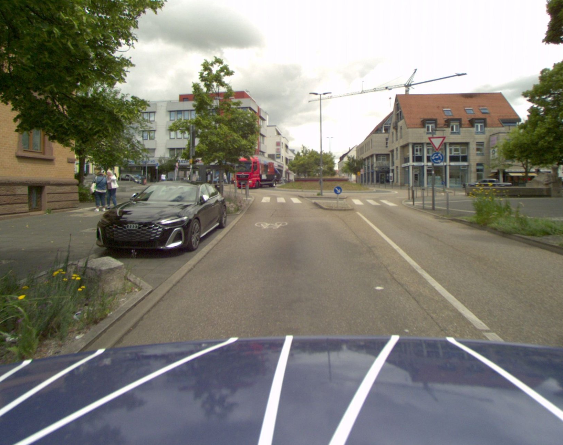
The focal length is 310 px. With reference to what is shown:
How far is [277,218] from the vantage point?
12.6 meters

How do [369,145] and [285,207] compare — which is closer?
[285,207]

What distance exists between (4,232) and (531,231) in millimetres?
13777

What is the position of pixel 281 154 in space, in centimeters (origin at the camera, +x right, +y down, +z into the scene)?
(7, -1688, 7534)

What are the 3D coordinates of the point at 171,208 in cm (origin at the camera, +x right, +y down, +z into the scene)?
(-249, -34, 723)

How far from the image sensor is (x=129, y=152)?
59.0ft

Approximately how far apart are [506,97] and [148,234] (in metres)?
64.3

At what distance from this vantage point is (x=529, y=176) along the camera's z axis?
40962mm

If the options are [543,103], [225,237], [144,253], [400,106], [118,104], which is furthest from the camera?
[400,106]

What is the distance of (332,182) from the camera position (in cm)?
3617

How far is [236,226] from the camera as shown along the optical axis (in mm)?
10918

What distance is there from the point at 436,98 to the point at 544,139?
31039 mm

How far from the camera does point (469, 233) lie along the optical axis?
9143mm

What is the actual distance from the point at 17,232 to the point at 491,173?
56.0 m

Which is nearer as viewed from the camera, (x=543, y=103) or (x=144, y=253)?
(x=144, y=253)

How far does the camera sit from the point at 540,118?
26.0 meters

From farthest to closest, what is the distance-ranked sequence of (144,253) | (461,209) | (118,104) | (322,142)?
(322,142)
(461,209)
(144,253)
(118,104)

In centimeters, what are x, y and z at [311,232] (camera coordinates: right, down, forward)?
(93, 26, 943)

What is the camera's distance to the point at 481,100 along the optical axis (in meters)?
50.3

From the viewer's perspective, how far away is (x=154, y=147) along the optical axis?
60164mm

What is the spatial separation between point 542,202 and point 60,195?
79.5 feet

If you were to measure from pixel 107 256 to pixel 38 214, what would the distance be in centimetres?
736

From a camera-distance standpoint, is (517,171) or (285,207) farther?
(517,171)
